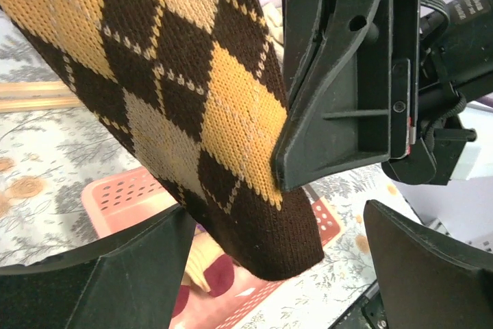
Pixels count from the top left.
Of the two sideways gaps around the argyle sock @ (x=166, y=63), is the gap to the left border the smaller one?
yes
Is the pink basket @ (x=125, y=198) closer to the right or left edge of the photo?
left
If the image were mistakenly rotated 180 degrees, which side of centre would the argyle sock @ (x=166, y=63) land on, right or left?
right
